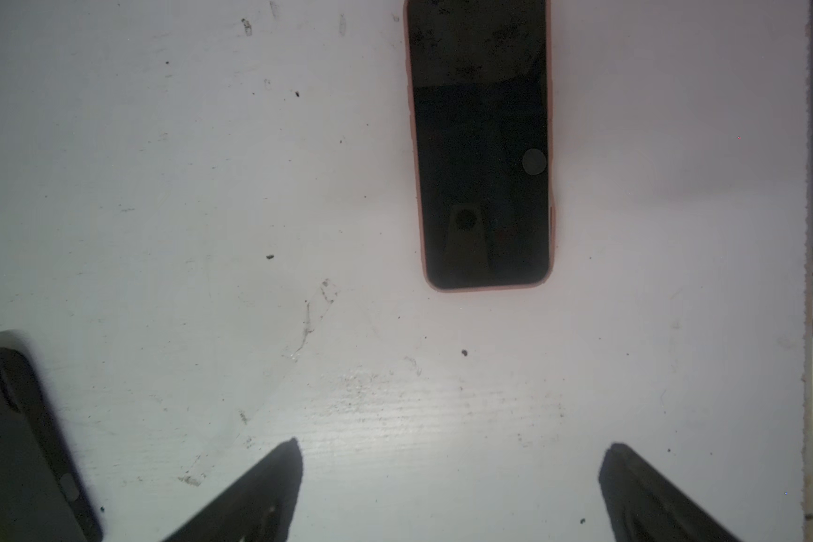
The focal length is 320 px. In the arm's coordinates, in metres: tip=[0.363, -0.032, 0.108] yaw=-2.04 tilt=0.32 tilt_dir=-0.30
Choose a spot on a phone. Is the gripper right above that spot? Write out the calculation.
Phone: at (478, 43)
Going straight down, the gripper lands at: (454, 339)
Gap right in the image: about 0.012 m
Gap up in the image: about 0.152 m
Image right, in the arm's axes = (cos(yaw), sin(yaw)) = (cos(-2.04), sin(-2.04)) = (-0.452, -0.892)
Image up, in the arm's axes = (-sin(yaw), cos(yaw)) = (0.892, -0.452)
Move = gap right * image right + gap up * image up = 0.012 * (-0.452, -0.892) + 0.152 * (0.892, -0.452) = (0.130, -0.079) m
Target = tip + move = (0.363, -0.032) + (0.130, -0.079) = (0.493, -0.111) m
Distance to move = sqrt(0.130^2 + (-0.079)^2) = 0.152 m
Lined up (within 0.02 m)? 0.152 >= 0.02, so no
